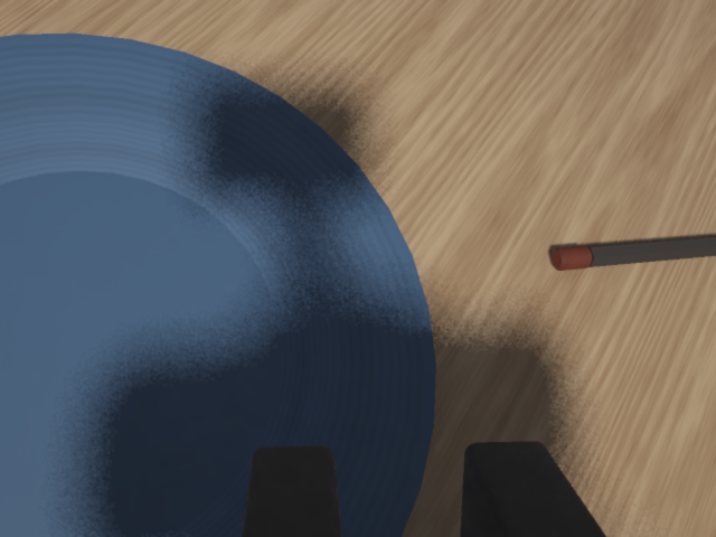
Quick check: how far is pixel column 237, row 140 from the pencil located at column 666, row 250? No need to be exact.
around 6 inches

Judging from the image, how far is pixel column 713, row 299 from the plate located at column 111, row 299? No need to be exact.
around 8 inches

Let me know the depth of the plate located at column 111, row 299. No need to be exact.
around 7 inches

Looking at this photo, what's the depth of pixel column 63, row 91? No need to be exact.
around 7 inches

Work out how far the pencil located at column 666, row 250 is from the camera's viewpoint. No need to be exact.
around 9 inches

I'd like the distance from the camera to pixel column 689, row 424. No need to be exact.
around 8 inches

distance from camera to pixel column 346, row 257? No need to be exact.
around 7 inches

